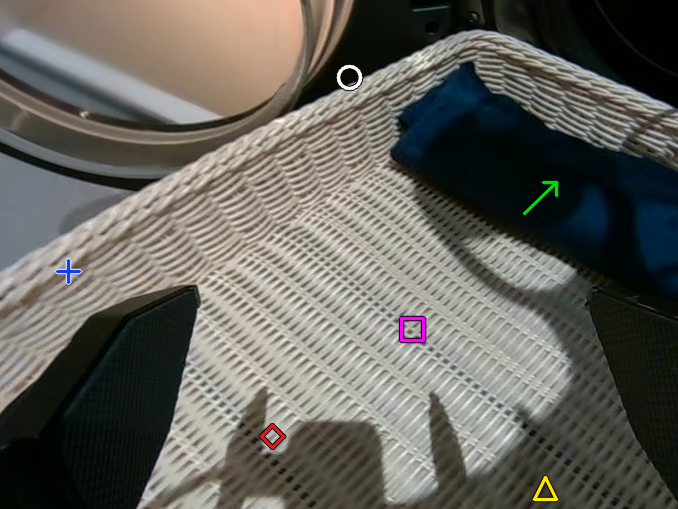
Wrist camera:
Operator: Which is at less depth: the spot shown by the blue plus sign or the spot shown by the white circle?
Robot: The spot shown by the blue plus sign is closer.
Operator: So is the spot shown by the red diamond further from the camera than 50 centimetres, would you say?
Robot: No.
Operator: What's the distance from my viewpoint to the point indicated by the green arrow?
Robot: The point indicated by the green arrow sits about 31.0 centimetres away.
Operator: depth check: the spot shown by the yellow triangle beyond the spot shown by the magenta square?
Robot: No.
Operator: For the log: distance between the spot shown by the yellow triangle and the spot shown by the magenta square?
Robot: I'd say 10.7 centimetres.
